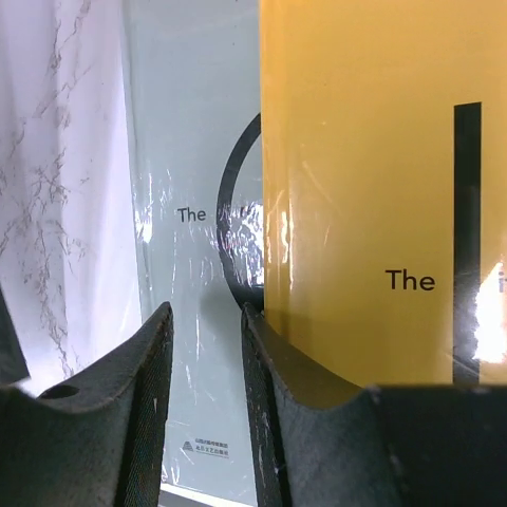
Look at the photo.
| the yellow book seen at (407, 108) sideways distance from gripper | Right by 57mm |
